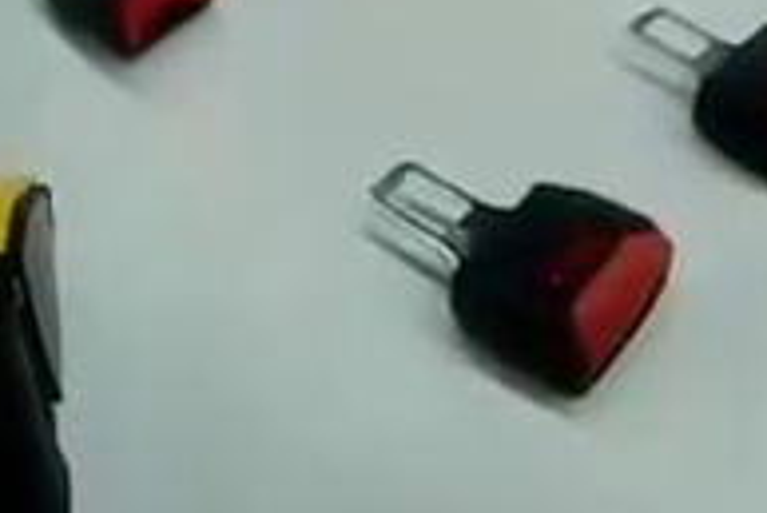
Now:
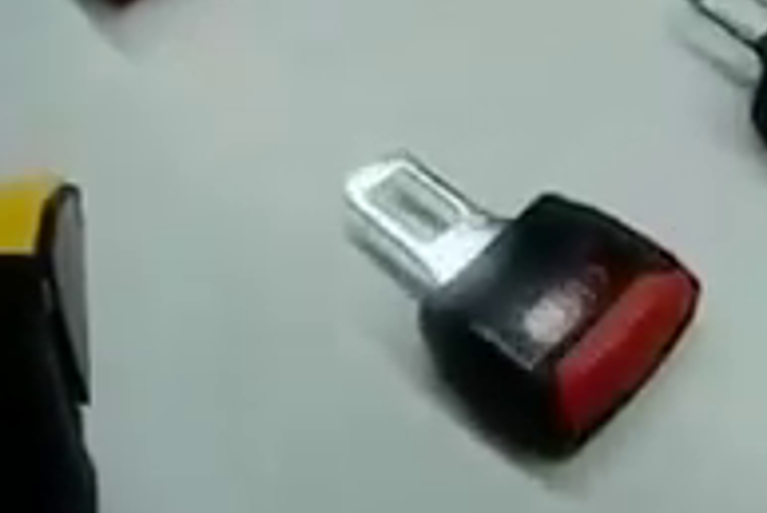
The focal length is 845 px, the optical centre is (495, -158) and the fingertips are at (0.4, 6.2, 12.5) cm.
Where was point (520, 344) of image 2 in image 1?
[536, 303]
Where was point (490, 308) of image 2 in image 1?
[505, 277]
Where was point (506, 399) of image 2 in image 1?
[528, 348]
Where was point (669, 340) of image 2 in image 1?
[653, 293]
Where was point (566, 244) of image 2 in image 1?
[563, 222]
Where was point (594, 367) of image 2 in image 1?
[601, 314]
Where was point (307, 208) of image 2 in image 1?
[328, 217]
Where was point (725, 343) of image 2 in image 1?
[696, 298]
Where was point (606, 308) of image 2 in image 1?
[603, 268]
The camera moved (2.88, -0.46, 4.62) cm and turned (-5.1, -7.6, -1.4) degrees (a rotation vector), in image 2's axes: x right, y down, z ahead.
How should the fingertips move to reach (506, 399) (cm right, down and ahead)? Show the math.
Same point in image 1: (528, 348)
Lens distortion: too large to triangulate
Depth ≈ 14.8 cm
Right of the camera ≈ 0.2 cm
Down from the camera ≈ 11.6 cm
From the fingertips = (right, down, depth) − fingertips = (0.2, 11.6, 14.8) − (0.4, 6.2, 12.5) = (-0.2, 5.4, 2.3) cm
Is that point where the fingertips would close? no
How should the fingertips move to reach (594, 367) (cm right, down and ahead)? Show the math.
Same point in image 1: (601, 314)
Lens distortion: too large to triangulate
Depth ≈ 14.4 cm
Right of the camera ≈ 2.0 cm
Down from the camera ≈ 10.5 cm
From the fingertips = (right, down, depth) − fingertips = (2.0, 10.5, 14.4) − (0.4, 6.2, 12.5) = (1.6, 4.3, 1.9) cm
Is that point where the fingertips would close? no
